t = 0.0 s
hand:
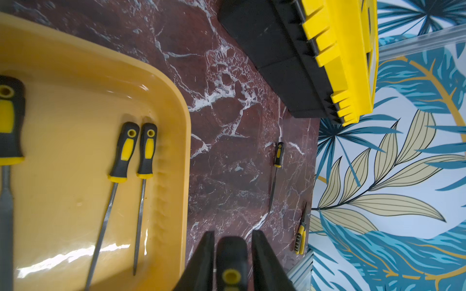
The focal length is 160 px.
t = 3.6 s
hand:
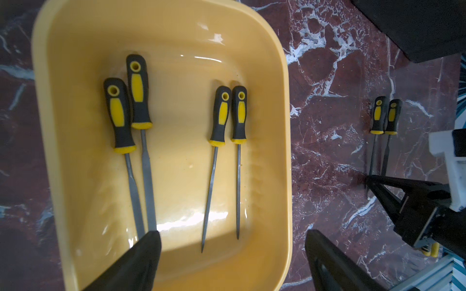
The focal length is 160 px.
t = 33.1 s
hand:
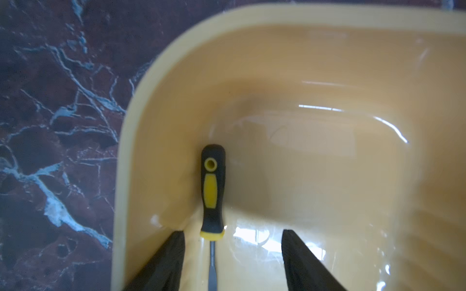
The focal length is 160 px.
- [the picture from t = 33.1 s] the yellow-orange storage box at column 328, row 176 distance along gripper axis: 0.026 metres.
